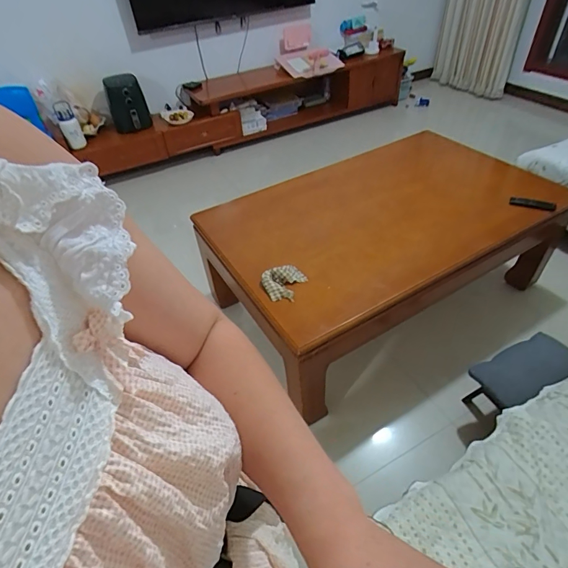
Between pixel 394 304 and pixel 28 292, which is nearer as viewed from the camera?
pixel 28 292

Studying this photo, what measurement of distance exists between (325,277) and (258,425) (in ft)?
3.151

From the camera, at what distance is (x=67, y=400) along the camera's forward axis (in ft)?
0.618

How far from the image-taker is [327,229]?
1429 millimetres

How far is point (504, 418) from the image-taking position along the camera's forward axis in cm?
98.2

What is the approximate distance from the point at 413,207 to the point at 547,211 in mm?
453

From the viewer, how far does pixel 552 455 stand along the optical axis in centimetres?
87.3

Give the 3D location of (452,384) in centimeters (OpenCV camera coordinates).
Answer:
(63.1, 37.7, 143.5)

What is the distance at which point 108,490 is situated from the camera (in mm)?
189

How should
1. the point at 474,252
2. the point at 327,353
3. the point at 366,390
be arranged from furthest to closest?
the point at 366,390, the point at 474,252, the point at 327,353

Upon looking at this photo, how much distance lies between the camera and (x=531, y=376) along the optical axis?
119.3cm

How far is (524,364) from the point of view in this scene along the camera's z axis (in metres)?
1.221

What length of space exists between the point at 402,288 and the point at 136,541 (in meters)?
1.038

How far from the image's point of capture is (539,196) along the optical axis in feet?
4.695

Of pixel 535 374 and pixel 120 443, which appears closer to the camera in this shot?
pixel 120 443

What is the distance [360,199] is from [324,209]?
0.478 feet

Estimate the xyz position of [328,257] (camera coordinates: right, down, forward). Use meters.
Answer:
(0.152, -0.089, 1.297)

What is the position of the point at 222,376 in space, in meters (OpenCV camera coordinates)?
(-0.050, 0.075, 0.312)

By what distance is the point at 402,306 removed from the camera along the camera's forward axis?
121.6 centimetres

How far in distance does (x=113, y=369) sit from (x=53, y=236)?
0.076 meters

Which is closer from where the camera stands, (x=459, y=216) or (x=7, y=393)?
(x=7, y=393)

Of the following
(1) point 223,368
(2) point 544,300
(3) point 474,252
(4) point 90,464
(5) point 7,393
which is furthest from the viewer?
(2) point 544,300

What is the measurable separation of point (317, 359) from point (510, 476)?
51.7cm
